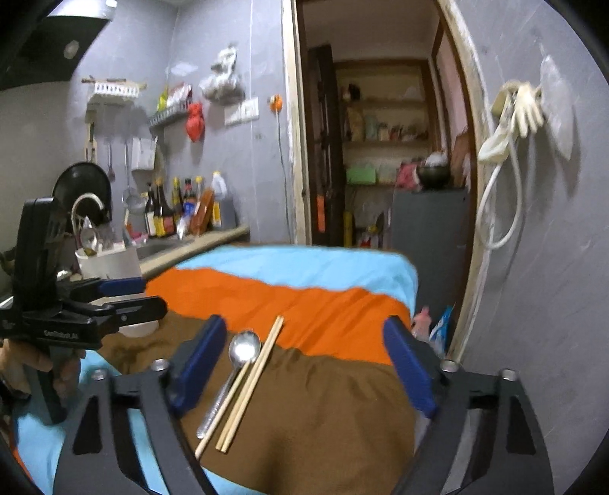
Input: Where along the depth axis is the spot at [291, 176], counting from the camera? Use cm. No need to be exact. Format: JSON
Output: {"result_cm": 87}
Input: How far from the camera would you say the spot at [398, 150] is? Use cm. No need to be exact. Format: JSON
Output: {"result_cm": 183}
Input: How far does the camera sit from the spot at [434, 88]? Use cm. No need to be exact. Format: JSON
Output: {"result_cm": 139}
Input: How far is the spot at [291, 176] from the spot at [163, 136]? Use cm. No need to be exact. Format: JSON
Output: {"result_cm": 82}
